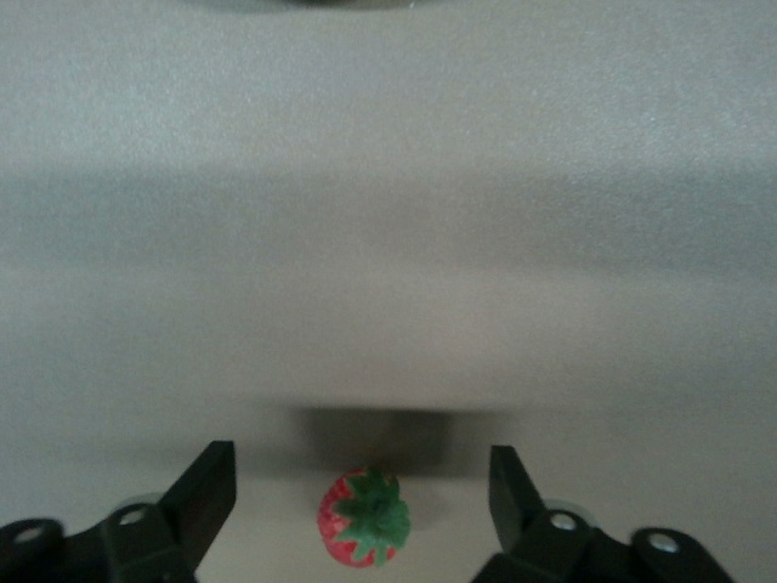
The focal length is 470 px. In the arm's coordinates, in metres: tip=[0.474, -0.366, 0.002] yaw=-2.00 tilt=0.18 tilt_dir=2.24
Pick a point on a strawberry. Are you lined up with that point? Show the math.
Strawberry: pixel (363, 520)
Where the gripper would land: (362, 474)
Error right in the picture ≈ 0.001 m
Error up in the picture ≈ -0.010 m
Picture right, in the arm's axes = (cos(yaw), sin(yaw)) = (cos(-2.00), sin(-2.00)) = (-0.416, -0.909)
Picture up, in the arm's axes = (-sin(yaw), cos(yaw)) = (0.909, -0.416)
Move = error right · picture right + error up · picture up = 0.001 · (-0.416, -0.909) + (-0.010) · (0.909, -0.416) = (-0.010, 0.003) m
Target = tip + move = (0.474, -0.366) + (-0.010, 0.003) = (0.464, -0.363) m
Length of the move = √((-0.010)² + 0.003²) = 0.010 m
Lined up (within 0.02 m)? 0.010 < 0.02, so yes
